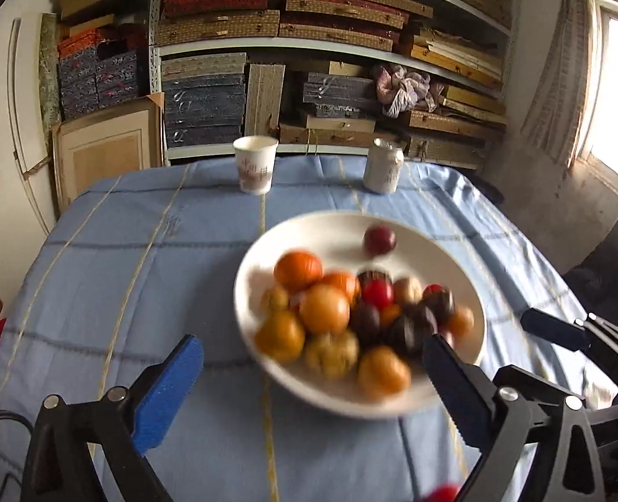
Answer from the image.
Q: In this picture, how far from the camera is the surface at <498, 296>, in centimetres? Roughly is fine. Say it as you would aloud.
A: Thirty centimetres.
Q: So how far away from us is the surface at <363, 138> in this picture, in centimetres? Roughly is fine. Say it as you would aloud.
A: One hundred twenty-seven centimetres.
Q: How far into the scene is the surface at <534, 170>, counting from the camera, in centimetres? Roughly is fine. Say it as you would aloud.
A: One hundred nine centimetres.
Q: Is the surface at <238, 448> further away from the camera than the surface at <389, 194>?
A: Nope.
